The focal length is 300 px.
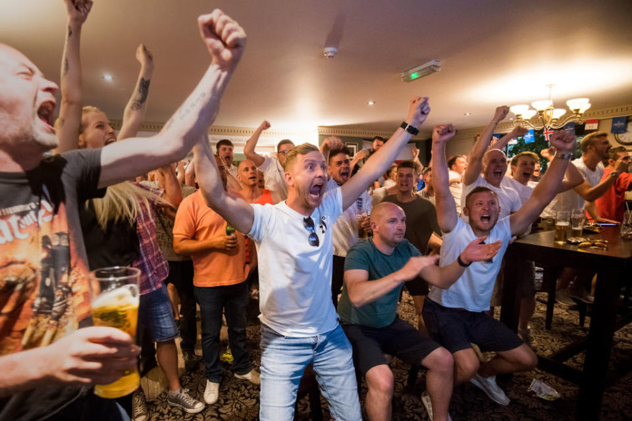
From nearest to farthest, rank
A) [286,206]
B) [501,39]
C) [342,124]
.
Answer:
[286,206]
[501,39]
[342,124]

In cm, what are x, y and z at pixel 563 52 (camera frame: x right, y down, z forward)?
(331, -211, 405)

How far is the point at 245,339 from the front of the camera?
7.65ft

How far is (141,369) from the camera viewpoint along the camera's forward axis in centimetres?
240

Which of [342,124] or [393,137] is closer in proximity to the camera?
[393,137]

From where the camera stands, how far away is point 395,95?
20.5ft

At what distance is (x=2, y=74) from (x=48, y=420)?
0.76 metres

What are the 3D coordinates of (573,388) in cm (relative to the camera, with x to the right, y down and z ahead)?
(191, 132, 225)

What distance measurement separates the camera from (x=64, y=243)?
714 millimetres

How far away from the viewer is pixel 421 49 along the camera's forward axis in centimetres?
398

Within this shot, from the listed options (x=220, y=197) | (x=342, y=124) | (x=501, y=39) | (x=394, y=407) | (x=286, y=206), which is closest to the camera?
(x=220, y=197)

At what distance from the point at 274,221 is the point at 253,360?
68.4 inches

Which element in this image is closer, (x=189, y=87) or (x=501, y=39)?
(x=501, y=39)

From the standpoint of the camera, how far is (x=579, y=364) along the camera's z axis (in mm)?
2549

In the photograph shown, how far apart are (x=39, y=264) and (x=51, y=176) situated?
20 cm

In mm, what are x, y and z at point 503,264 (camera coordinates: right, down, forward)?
(1759, 504, 2852)

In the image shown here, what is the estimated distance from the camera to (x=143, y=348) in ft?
7.45

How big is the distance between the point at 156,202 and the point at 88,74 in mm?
3645

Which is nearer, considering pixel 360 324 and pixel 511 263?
pixel 360 324

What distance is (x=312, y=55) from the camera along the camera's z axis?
161 inches

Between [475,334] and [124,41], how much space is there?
4.47 metres

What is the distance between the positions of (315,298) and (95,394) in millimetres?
895

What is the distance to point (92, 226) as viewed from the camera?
1.23 meters
